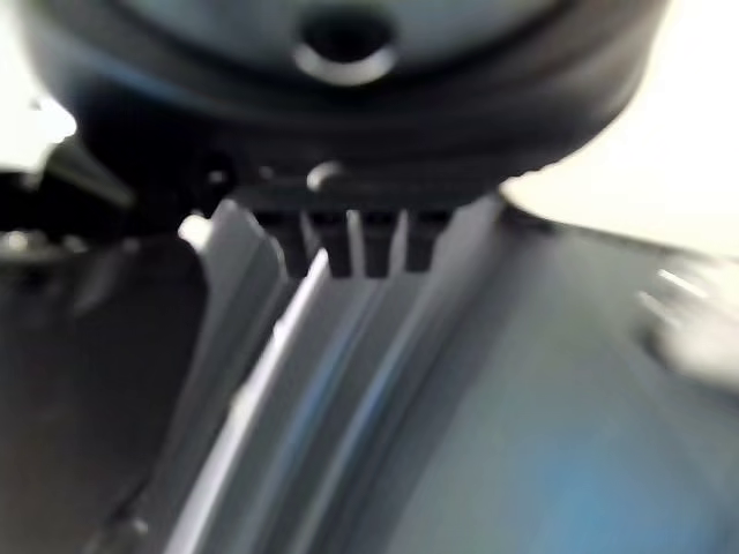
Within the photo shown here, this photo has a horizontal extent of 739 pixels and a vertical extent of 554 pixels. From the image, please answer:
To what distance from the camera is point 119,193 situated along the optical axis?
5.3 centimetres

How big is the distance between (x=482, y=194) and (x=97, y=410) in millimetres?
77

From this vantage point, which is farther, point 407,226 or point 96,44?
point 407,226

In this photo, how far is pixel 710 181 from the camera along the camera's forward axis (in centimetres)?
22.0

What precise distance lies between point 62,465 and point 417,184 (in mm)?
74

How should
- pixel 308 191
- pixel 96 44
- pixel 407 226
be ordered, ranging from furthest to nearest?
pixel 407 226
pixel 308 191
pixel 96 44

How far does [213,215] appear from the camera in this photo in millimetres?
67

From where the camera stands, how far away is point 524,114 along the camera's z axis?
0.051 m

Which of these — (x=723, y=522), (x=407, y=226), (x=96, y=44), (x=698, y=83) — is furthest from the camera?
(x=723, y=522)

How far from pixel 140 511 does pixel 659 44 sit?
0.142m

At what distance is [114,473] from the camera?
0.066 metres

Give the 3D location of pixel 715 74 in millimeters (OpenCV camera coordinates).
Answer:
(196, -121, 191)

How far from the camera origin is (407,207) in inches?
2.96

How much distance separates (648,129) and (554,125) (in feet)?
0.787

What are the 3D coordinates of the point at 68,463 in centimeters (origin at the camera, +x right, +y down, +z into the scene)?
(-4.8, 2.8, 5.6)

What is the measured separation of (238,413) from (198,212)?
0.244 metres

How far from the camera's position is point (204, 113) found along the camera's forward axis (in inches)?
1.93

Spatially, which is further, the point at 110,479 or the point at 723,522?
the point at 723,522

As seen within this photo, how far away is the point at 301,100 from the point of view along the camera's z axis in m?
0.049

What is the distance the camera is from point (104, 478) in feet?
0.210

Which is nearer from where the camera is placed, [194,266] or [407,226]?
[194,266]

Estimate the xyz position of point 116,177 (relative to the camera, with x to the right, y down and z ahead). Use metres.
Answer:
(-0.038, -0.017, 0.053)

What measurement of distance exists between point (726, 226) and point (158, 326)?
0.321 meters
